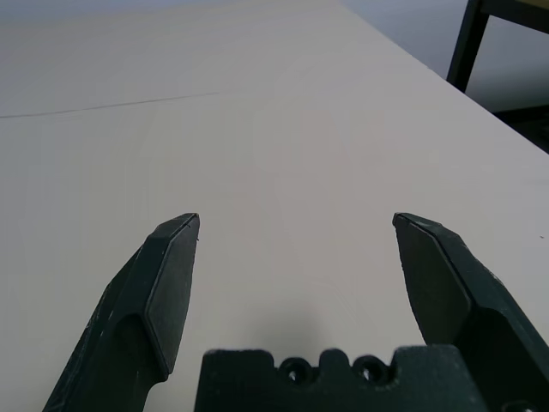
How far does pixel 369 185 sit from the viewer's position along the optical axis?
0.983 ft

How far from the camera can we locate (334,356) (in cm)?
6.1

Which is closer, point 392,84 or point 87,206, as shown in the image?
point 87,206

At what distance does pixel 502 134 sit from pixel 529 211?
0.123m

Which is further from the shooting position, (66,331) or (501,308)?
(66,331)

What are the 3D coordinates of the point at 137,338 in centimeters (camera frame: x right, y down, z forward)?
(-3.1, 3.1, 7.8)

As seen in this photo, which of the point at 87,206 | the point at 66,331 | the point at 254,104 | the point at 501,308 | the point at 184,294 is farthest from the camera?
the point at 254,104

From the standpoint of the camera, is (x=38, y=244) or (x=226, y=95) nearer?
(x=38, y=244)

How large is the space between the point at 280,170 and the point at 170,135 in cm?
15.2

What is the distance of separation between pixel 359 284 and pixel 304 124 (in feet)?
0.736

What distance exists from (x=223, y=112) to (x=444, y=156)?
262mm

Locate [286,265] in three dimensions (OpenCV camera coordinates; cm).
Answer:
(1.2, 4.3, 24.0)

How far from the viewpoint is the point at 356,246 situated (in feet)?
0.812

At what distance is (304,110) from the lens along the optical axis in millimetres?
420

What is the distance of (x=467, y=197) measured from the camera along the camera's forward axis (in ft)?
0.917

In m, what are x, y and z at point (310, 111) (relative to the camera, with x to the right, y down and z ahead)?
(0.050, -0.116, 0.417)

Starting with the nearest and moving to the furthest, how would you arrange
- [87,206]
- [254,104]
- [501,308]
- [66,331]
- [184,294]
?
[501,308] < [184,294] < [66,331] < [87,206] < [254,104]

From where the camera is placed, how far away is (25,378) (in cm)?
18.9

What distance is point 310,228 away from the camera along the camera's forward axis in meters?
0.265

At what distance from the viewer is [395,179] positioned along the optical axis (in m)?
0.303

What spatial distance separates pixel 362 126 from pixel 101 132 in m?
0.313

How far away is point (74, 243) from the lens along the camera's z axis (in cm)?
26.8

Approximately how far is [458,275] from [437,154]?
27.8 cm
